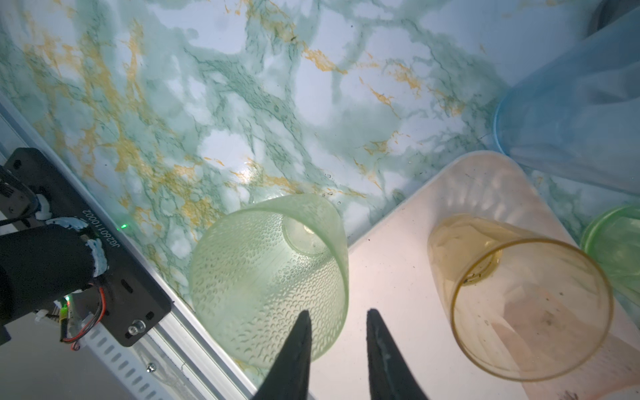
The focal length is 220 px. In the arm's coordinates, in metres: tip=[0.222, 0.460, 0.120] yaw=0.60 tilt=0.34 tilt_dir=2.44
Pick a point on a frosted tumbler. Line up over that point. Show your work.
Frosted tumbler: pixel (525, 292)
Going straight down, the gripper lands at: (346, 237)
Error right in the image ≈ 0.121 m
Error up in the image ≈ -0.020 m
Image right, in the arm's axes = (cos(yaw), sin(yaw)) = (cos(0.60), sin(0.60)) = (0.825, 0.565)
Image up, in the arm's axes = (-sin(yaw), cos(yaw)) = (-0.565, 0.825)
Move = error right * image right + error up * image up = 0.121 * (0.825, 0.565) + (-0.020) * (-0.565, 0.825) = (0.111, 0.052) m
Target = tip + move = (0.222, 0.460) + (0.111, 0.052) = (0.333, 0.512) m
Distance to move = sqrt(0.111^2 + 0.052^2) = 0.123 m
Lined up before the move (within 0.02 m)? 0.123 >= 0.02, so no
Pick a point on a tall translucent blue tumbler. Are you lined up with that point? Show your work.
Tall translucent blue tumbler: pixel (567, 117)
Going straight down, the gripper lands at: (346, 237)
Error right in the image ≈ 0.101 m
Error up in the image ≈ 0.081 m
Image right, in the arm's axes = (cos(yaw), sin(yaw)) = (cos(0.60), sin(0.60)) = (0.825, 0.565)
Image up, in the arm's axes = (-sin(yaw), cos(yaw)) = (-0.565, 0.825)
Move = error right * image right + error up * image up = 0.101 * (0.825, 0.565) + 0.081 * (-0.565, 0.825) = (0.038, 0.124) m
Target = tip + move = (0.222, 0.460) + (0.038, 0.124) = (0.260, 0.584) m
Distance to move = sqrt(0.038^2 + 0.124^2) = 0.130 m
Lined up (within 0.02 m)? 0.130 >= 0.02, so no
